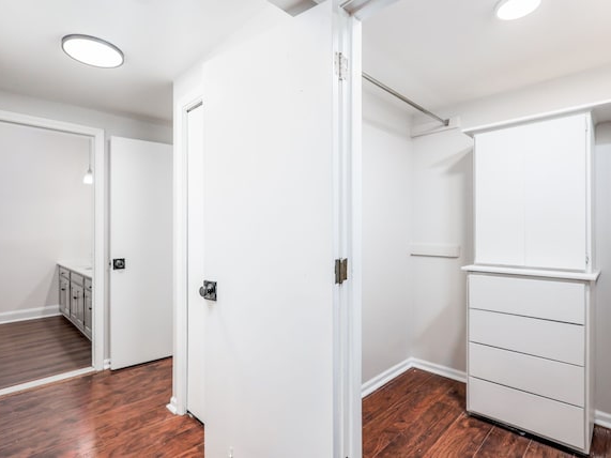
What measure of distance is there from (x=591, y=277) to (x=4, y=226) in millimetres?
6114

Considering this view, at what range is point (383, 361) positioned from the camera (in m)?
2.82

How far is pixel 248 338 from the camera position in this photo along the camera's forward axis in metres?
1.39

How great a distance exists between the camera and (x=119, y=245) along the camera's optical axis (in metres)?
3.06

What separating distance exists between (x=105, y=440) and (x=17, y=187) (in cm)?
408

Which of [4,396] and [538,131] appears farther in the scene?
[4,396]

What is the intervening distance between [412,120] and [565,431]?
256 cm

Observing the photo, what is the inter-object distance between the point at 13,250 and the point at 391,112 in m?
5.11

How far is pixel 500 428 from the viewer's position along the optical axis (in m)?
2.18

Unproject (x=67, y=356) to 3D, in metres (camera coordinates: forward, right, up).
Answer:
(3.29, -2.38, -1.28)

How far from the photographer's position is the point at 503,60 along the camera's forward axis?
2153mm

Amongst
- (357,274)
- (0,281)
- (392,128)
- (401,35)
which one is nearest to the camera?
(357,274)

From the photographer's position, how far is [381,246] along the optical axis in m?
2.78

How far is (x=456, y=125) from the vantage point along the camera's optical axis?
288 cm

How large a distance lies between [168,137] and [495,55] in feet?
9.99

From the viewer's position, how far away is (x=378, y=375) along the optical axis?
274 centimetres

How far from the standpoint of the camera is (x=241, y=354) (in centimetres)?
143

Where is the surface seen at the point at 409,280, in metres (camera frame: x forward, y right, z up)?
(3.13, 0.98, -0.49)

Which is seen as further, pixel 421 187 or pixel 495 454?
pixel 421 187

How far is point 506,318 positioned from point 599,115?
4.44ft

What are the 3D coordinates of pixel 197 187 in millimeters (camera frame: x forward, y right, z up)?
(2271, -744, 284)

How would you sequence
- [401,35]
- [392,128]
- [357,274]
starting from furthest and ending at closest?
[392,128] > [401,35] > [357,274]

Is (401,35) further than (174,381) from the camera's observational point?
No
